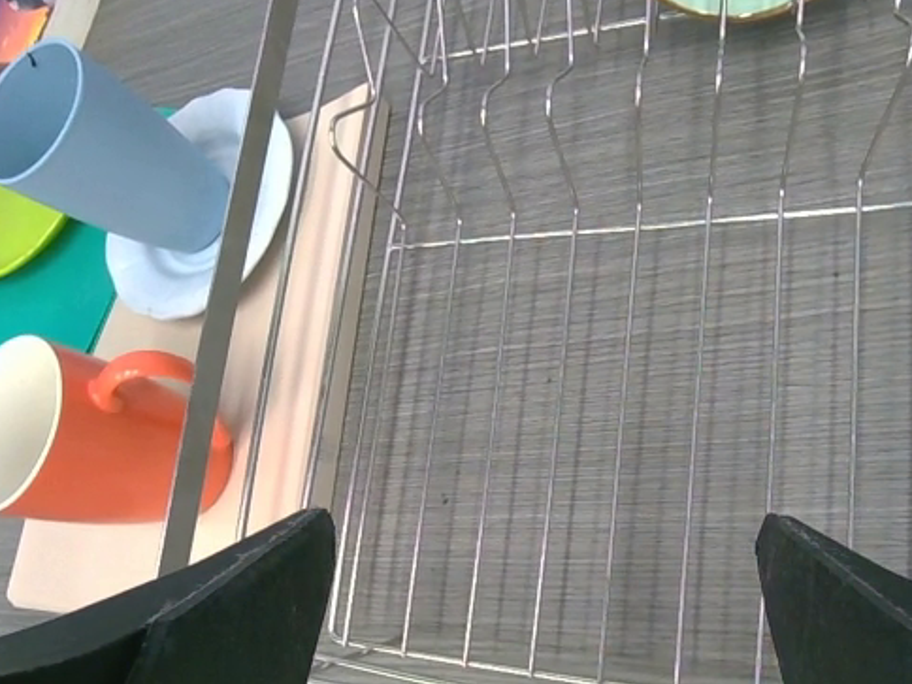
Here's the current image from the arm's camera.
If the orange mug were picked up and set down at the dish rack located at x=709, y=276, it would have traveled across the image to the right.
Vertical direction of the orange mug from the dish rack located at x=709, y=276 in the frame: down
